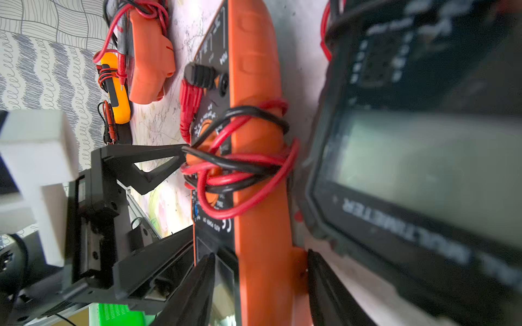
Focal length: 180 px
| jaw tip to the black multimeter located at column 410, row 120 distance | 0.087 m |
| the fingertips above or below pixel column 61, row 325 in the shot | above |
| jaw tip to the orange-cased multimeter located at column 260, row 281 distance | 0.026 m |
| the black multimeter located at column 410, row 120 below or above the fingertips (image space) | above |
